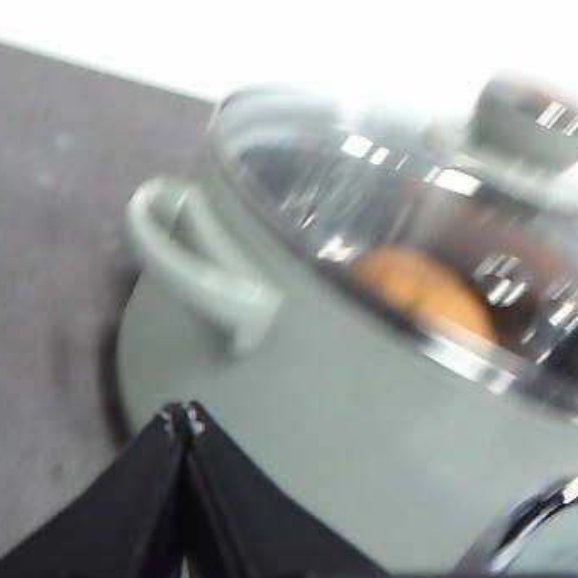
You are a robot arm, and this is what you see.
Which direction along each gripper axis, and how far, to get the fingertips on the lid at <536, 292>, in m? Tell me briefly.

Move 0.185 m right, 0.080 m down and 0.261 m forward.

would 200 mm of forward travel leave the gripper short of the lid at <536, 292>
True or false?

True.

